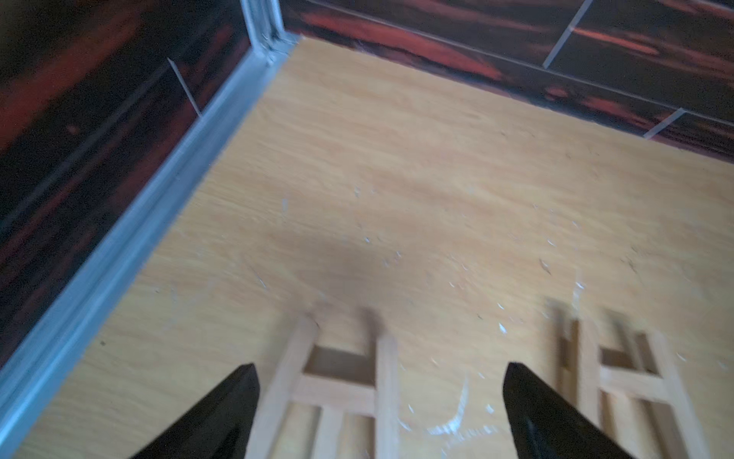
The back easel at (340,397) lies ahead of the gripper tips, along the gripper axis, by 6.1 cm.
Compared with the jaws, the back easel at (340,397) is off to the left.
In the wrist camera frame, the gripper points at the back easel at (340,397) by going down.
